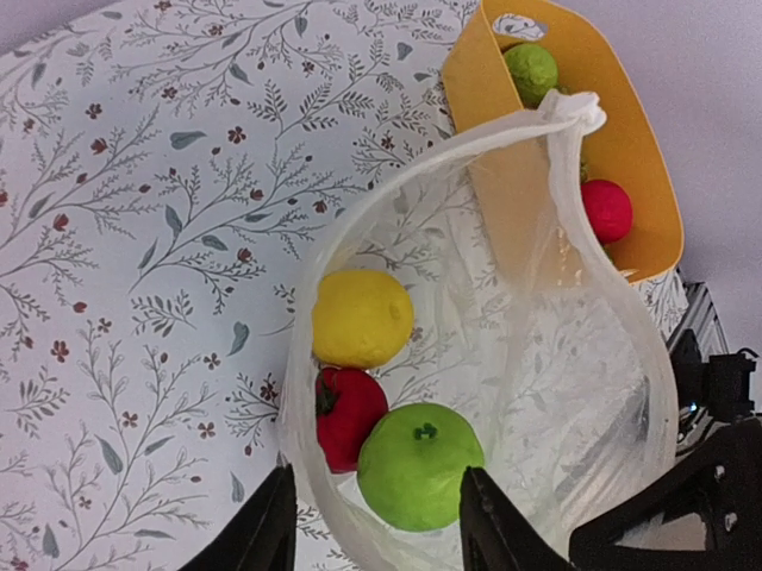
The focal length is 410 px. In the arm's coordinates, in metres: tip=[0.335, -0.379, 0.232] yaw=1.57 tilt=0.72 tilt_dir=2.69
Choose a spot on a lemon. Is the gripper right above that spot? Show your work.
Lemon: at (363, 314)
Spot straight below the gripper: (276, 400)
Offset right in the picture ≈ 0.049 m
Offset up in the picture ≈ 0.063 m
Picture right, in the arm's axes = (cos(yaw), sin(yaw)) = (cos(1.57), sin(1.57)) = (0.001, 1.000)
Picture up, in the arm's axes = (-sin(yaw), cos(yaw)) = (-1.000, 0.001)
Move = offset right · picture right + offset up · picture up = 0.049 · (0.001, 1.000) + 0.063 · (-1.000, 0.001) = (-0.063, 0.049) m
New position = tip + move = (0.335, -0.379) + (-0.063, 0.049) = (0.272, -0.330) m
Length of the move = √((-0.063)² + 0.049²) = 0.080 m
Lined up (within 0.02 m)? 0.080 ≥ 0.02, so no
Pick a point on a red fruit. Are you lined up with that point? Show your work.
Red fruit: at (353, 403)
Spot straight below the gripper: (276, 400)
Offset right in the picture ≈ 0.041 m
Offset up in the picture ≈ 0.004 m
Picture right, in the arm's axes = (cos(yaw), sin(yaw)) = (cos(1.57), sin(1.57)) = (0.001, 1.000)
Picture up, in the arm's axes = (-sin(yaw), cos(yaw)) = (-1.000, 0.001)
Move = offset right · picture right + offset up · picture up = 0.041 · (0.001, 1.000) + 0.004 · (-1.000, 0.001) = (-0.004, 0.041) m
New position = tip + move = (0.335, -0.379) + (-0.004, 0.041) = (0.331, -0.338) m
Length of the move = √((-0.004)² + 0.041²) = 0.041 m
Lined up (within 0.02 m)? 0.041 ≥ 0.02, so no
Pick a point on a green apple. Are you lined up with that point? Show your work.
Green apple: at (417, 455)
Spot straight below the gripper: (276, 400)
Offset right in the picture ≈ 0.061 m
Offset up in the picture ≈ -0.020 m
Picture right, in the arm's axes = (cos(yaw), sin(yaw)) = (cos(1.57), sin(1.57)) = (0.001, 1.000)
Picture up, in the arm's axes = (-sin(yaw), cos(yaw)) = (-1.000, 0.001)
Move = offset right · picture right + offset up · picture up = 0.061 · (0.001, 1.000) + (-0.020) · (-1.000, 0.001) = (0.020, 0.061) m
New position = tip + move = (0.335, -0.379) + (0.020, 0.061) = (0.355, -0.318) m
Length of the move = √(0.020² + 0.061²) = 0.064 m
Lined up (within 0.02 m)? 0.064 ≥ 0.02, so no
